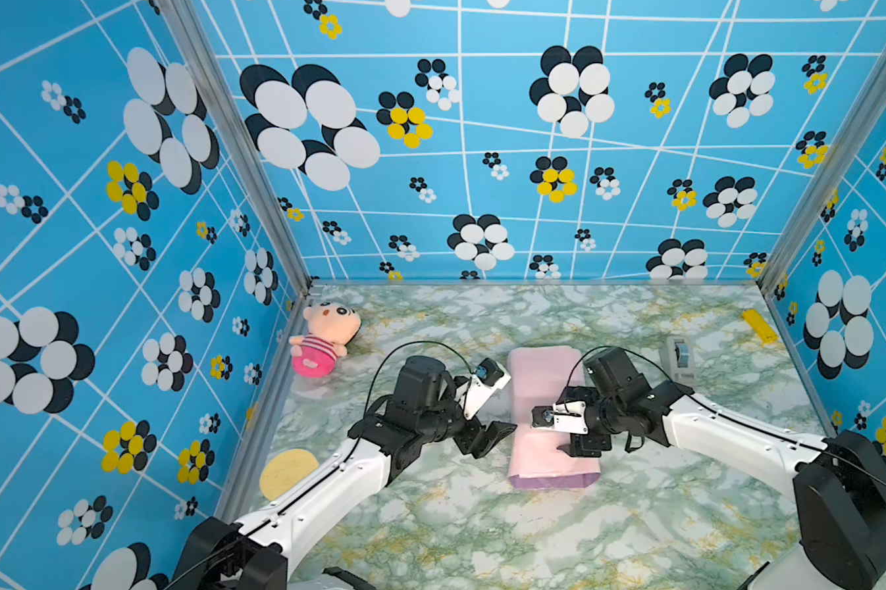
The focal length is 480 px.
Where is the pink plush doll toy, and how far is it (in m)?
(330, 327), 1.056 m
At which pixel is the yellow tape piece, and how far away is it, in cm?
(764, 330), 111.6 cm
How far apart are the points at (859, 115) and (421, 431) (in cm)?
97.3
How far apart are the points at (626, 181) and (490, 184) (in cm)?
29.6
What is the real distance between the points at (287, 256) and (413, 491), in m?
0.655
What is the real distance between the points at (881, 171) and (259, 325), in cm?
128.7
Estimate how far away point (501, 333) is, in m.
1.130
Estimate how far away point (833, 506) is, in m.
0.442
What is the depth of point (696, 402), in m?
0.614
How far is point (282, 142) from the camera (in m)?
0.970
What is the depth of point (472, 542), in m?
0.840
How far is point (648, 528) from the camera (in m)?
0.852
